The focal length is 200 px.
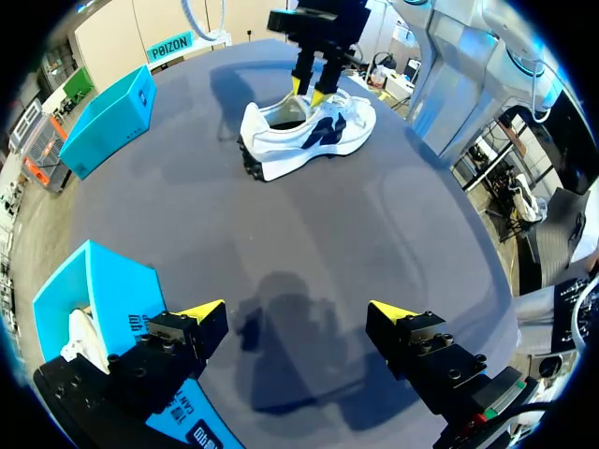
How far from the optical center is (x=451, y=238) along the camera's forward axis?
297 mm

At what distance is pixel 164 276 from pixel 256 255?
155mm

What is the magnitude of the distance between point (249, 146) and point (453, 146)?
0.813 meters

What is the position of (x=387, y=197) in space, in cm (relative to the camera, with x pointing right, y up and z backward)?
(15.6, 5.5, -32.0)

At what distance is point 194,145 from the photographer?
351 millimetres

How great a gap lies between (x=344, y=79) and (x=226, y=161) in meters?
0.479

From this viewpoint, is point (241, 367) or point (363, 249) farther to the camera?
point (363, 249)

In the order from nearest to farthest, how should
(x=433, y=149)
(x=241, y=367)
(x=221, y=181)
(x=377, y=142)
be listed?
1. (x=241, y=367)
2. (x=221, y=181)
3. (x=377, y=142)
4. (x=433, y=149)

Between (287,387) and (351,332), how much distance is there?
118 mm

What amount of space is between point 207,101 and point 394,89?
2.332 m

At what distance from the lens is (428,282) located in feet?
0.869

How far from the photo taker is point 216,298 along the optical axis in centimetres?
24.5

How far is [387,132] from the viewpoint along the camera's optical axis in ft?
1.284

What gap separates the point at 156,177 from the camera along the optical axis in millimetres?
319

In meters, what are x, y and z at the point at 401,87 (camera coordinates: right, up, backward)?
(1.181, 1.624, -1.603)

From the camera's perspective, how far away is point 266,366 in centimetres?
21.4

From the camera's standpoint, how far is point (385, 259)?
0.278 metres

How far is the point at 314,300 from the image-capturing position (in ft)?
0.827

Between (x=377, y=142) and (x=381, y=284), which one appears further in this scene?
(x=377, y=142)

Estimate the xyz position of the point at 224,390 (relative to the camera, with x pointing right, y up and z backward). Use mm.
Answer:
(-103, -225, -193)

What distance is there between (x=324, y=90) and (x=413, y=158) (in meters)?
0.265

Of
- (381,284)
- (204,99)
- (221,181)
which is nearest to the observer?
(381,284)

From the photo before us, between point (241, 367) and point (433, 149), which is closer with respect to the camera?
point (241, 367)
